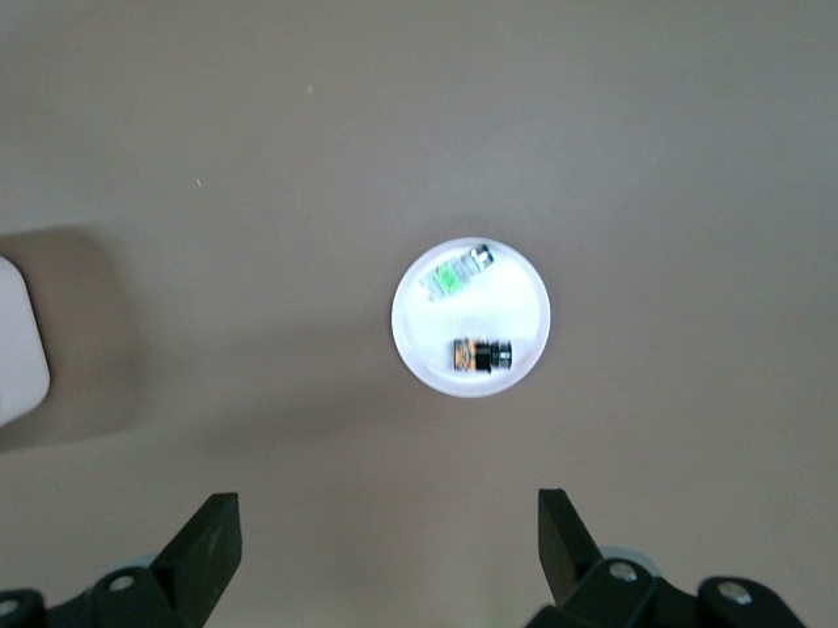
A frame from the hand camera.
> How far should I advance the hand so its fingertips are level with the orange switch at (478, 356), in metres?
0.435
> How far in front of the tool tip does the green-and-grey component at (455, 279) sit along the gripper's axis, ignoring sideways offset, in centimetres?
41.4
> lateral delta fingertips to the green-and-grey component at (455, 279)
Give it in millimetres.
52 right
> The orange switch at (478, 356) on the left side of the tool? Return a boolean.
False
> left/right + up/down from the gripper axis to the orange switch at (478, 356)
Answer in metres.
0.082 right, 0.039 down
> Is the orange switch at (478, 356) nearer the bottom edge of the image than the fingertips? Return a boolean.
False
